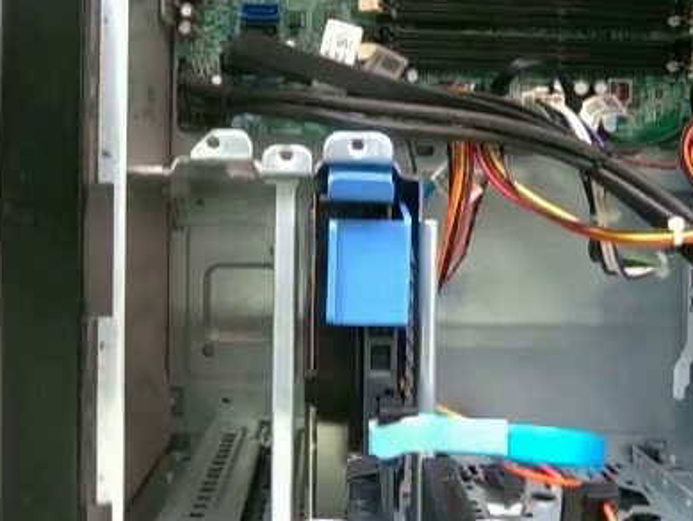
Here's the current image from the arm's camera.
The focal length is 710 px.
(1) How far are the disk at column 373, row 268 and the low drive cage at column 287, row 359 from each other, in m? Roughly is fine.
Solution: roughly 0.03 m
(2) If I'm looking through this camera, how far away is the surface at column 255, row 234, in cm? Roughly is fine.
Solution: roughly 33 cm
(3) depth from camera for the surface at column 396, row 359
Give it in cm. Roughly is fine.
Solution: roughly 19 cm
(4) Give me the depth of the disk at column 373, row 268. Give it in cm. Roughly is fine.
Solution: roughly 18 cm
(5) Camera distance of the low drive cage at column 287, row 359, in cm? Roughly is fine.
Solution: roughly 18 cm
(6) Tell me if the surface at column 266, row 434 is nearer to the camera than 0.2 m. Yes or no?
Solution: no
